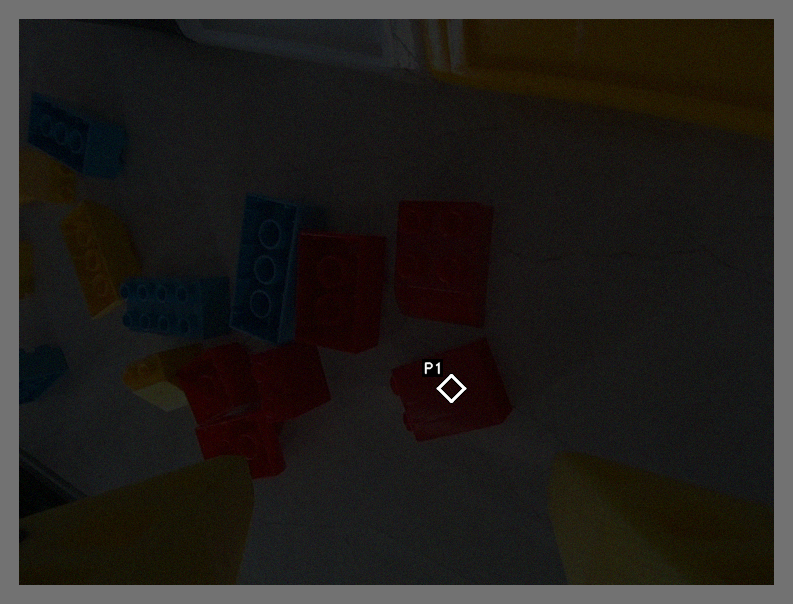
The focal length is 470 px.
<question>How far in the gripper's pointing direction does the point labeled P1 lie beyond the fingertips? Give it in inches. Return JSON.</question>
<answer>{"result_in": 3.0}</answer>
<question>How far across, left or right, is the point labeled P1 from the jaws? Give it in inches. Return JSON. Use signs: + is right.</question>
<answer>{"right_in": 0.8}</answer>
